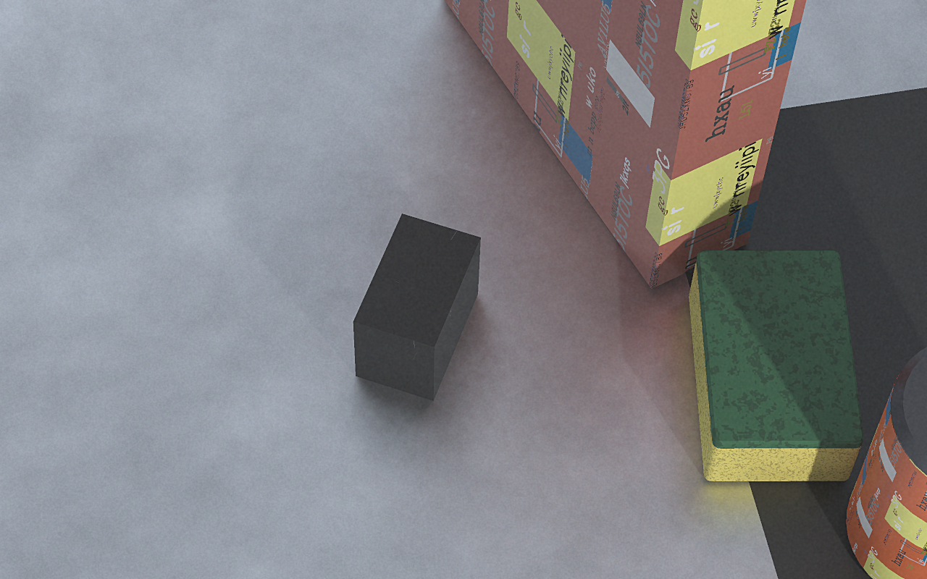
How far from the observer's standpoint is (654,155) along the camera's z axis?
913mm

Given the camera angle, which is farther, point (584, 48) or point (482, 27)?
point (482, 27)

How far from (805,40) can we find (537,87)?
0.154 meters

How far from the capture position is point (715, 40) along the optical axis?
836 mm

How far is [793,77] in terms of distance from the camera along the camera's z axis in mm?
1054

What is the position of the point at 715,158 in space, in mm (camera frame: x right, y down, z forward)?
(110, -57, 914)

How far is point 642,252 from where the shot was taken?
0.973m

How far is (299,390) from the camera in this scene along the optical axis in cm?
95.0

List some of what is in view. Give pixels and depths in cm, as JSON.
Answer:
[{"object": "sponge", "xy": [774, 366], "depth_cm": 91.8}]

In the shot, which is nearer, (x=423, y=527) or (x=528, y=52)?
(x=423, y=527)

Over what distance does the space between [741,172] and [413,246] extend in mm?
151

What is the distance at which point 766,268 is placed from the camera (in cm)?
94.5

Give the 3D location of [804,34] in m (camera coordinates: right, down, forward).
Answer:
(0.174, -0.130, 1.069)

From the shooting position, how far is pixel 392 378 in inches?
37.18

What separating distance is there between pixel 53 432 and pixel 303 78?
0.747 ft

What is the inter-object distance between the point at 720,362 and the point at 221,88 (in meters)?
0.296

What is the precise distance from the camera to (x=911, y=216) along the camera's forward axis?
1009 millimetres
